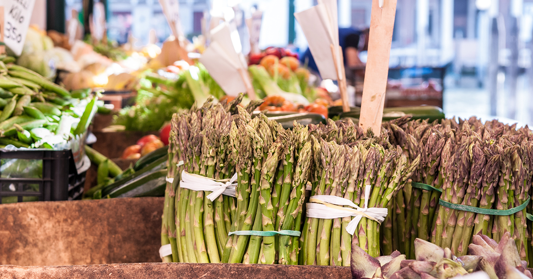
Operator: Give me the depth of the asparagus bundle at (195, 206). In centimetres, please. No need to be exact. Just the number.
Robot: 64
Operator: Would the asparagus bundle at (195, 206) go between two walls 14 centimetres apart? (Y/N)
Robot: Y
Operator: Roughly how long would you say the asparagus bundle at (195, 206) is, in centimetres? No need to be exact. Just the number.
Robot: 19
